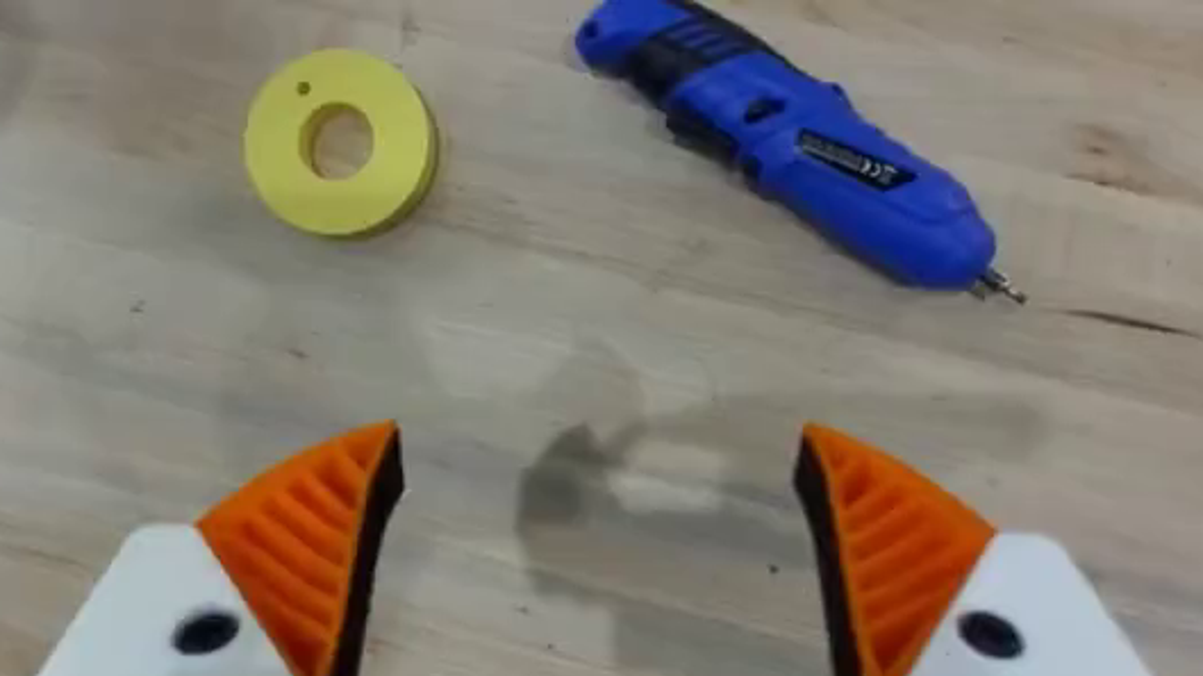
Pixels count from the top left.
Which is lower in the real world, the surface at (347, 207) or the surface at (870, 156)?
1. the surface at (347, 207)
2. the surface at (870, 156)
1. the surface at (347, 207)

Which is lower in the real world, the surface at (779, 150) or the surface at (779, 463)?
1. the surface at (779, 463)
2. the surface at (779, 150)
1. the surface at (779, 463)

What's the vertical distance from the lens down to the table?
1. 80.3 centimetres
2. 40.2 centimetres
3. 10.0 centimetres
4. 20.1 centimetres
2. 40.2 centimetres

